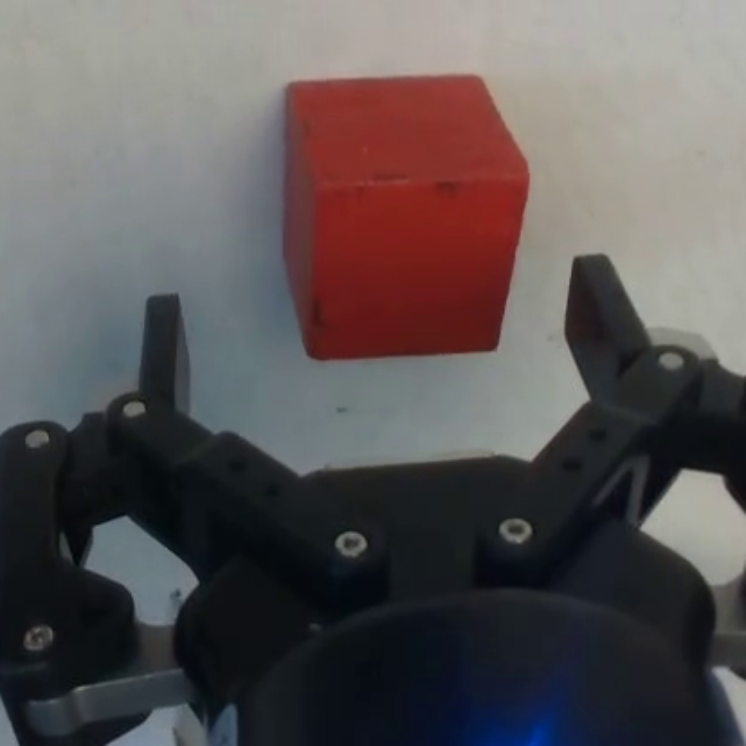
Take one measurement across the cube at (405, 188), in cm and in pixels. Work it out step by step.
Real size ≈ 6.8 cm
Opposite edges: (401, 77), (411, 353)
Size in the image = sqrt((411 - 401)^2 + (353 - 77)^2) = 276 px
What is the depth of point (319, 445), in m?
0.36
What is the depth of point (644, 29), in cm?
27.3
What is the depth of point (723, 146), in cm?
29.8
